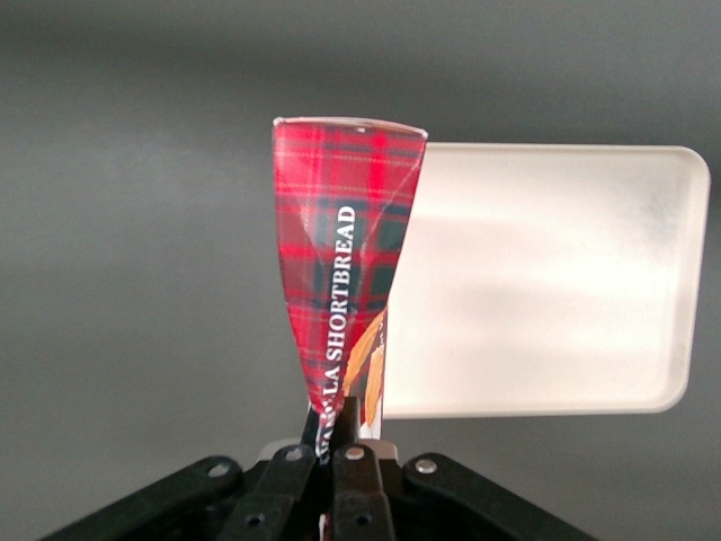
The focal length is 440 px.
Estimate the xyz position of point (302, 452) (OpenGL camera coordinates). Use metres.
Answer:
(-0.016, -0.047, -0.116)

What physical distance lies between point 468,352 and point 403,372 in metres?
0.07

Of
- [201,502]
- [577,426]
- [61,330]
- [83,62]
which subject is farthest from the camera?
[577,426]

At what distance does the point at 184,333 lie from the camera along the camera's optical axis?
1.398 feet

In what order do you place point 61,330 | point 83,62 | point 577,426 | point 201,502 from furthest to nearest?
point 577,426 > point 61,330 > point 83,62 > point 201,502

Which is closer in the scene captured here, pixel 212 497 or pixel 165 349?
pixel 212 497

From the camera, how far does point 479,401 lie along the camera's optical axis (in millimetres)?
447

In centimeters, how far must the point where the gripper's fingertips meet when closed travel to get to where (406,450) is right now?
32.1

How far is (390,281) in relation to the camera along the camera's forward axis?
0.398 feet

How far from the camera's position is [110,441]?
1.438 feet

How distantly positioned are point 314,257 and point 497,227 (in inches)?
13.40

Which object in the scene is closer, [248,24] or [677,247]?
[248,24]

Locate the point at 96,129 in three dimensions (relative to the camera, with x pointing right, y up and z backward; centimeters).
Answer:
(-24.5, 13.5, -39.7)

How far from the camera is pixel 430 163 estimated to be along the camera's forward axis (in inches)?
16.21

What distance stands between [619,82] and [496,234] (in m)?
0.18

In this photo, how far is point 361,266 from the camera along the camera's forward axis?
0.12 m

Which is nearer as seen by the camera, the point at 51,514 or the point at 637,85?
the point at 637,85

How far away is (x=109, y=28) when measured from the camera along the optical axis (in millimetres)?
386

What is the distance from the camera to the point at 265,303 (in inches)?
16.74

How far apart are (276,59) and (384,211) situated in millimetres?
344

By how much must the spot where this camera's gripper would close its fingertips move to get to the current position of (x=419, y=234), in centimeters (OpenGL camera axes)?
(6.6, 9.2, -25.7)

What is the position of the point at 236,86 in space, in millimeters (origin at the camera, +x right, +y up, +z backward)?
(-117, 173, -397)

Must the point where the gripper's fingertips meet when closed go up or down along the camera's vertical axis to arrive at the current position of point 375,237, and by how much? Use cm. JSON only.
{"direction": "up", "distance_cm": 6.3}

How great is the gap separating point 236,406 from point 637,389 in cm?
41.4

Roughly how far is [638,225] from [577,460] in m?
0.25

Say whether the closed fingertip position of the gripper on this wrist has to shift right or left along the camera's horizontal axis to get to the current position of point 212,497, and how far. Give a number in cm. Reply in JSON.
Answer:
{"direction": "left", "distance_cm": 2.3}

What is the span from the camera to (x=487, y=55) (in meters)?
0.40
